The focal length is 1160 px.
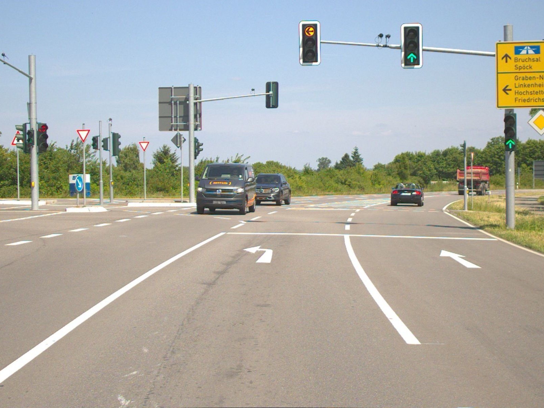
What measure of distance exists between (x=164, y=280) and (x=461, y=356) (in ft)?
24.2

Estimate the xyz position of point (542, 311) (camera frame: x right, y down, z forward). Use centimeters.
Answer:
(319, 126, 1376)

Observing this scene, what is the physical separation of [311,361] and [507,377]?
1588mm

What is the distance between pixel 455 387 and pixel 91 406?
264cm

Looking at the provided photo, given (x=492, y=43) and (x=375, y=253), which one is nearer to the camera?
(x=375, y=253)

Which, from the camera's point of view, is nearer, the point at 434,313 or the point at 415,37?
the point at 434,313

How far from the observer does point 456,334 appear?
11.5m

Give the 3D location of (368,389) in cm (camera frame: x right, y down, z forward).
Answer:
(70, 133, 845)

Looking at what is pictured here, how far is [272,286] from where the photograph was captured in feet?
52.8

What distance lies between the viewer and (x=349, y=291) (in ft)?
51.1

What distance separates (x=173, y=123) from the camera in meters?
59.9

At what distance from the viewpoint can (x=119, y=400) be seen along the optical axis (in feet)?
26.1

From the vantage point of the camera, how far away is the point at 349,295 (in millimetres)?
15033

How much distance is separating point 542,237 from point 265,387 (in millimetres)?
22266

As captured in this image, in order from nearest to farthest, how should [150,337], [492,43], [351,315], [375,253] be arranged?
[150,337] < [351,315] < [375,253] < [492,43]

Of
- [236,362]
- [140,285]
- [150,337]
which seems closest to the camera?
[236,362]

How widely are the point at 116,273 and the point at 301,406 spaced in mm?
10466

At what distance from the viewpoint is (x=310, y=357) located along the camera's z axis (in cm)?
983

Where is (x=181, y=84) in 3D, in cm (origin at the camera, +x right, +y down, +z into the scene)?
(-465, -607, 5970)

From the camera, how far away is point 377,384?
8549mm

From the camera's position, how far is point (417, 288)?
16.0m

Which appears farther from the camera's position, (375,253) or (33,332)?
(375,253)

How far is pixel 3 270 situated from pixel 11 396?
10.4 m
